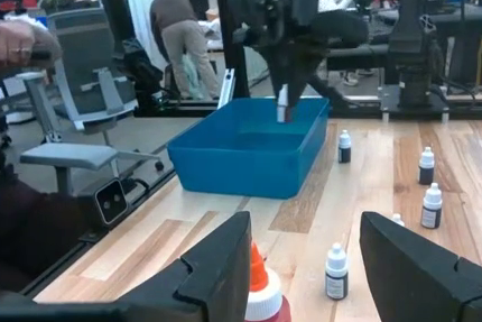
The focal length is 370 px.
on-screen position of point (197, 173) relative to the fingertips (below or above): Above.
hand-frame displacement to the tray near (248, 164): Left by 4 cm, then down by 11 cm, then forward by 33 cm.
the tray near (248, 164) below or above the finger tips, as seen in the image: Above.
